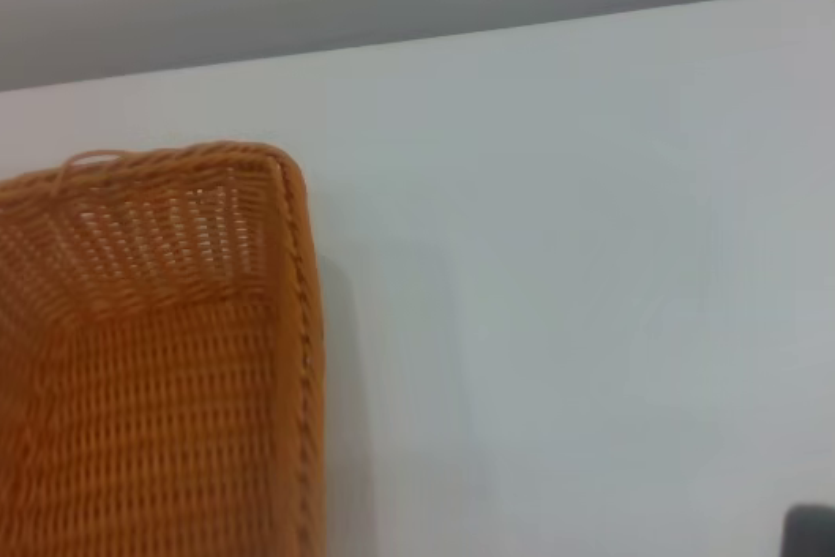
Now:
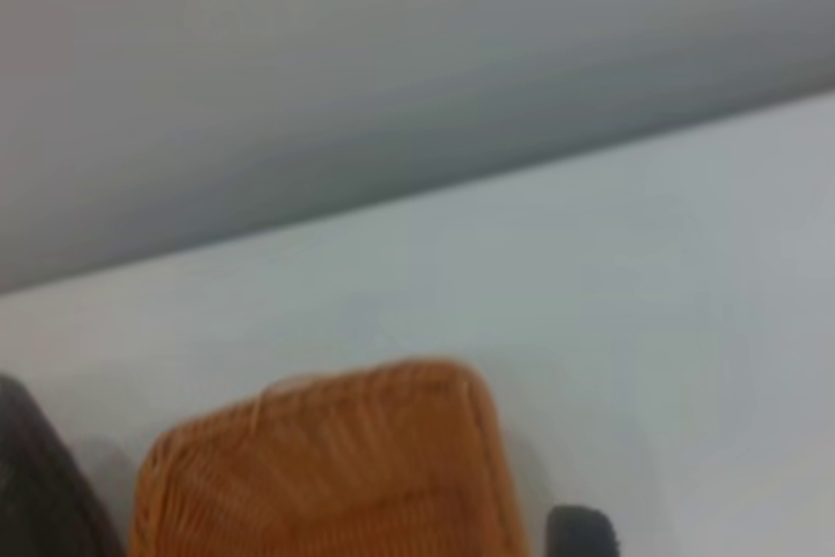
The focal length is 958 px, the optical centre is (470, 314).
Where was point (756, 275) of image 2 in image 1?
[564, 132]
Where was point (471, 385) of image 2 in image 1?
[286, 166]
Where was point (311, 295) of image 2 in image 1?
[129, 125]
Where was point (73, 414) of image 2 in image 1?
out of view
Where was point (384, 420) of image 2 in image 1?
[193, 204]
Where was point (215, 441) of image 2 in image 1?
[10, 205]
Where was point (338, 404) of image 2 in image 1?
[147, 180]
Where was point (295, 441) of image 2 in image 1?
[98, 218]
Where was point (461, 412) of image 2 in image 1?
[273, 191]
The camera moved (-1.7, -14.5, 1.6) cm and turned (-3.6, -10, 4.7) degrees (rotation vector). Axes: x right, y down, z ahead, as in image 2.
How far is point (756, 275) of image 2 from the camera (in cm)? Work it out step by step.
Same point in image 1: (564, 132)
Lens distortion: small
With the camera's turn undone = (564, 132) rotated by (3.6, 10, -4.7) degrees = (721, 47)
Shift in y = 47 - 275 = -228 px
Pixels from centre = 47 - 314 = -267 px
Depth = (focal length × move down - pixels from centre × move ahead) / shift = (958 × (-14.5) - (-267) × 1.6) / (-228) = (-13891 - (-427.2)) / (-228) = -13463.8 / (-228) = 59.1 cm
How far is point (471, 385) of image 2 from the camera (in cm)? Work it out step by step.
Same point in image 1: (286, 166)
Lens distortion: small
With the camera's turn undone = (286, 166) rotated by (3.6, 10, -4.7) degrees = (440, 116)
Shift in y = 116 - 385 = -269 px
Pixels from centre = 116 - 314 = -198 px
Depth = (focal length × move down - pixels from centre × move ahead) / shift = (958 × (-14.5) - (-198) × 1.6) / (-269) = (-13891 - (-316.8)) / (-269) = -13574.2 / (-269) = 50.5 cm
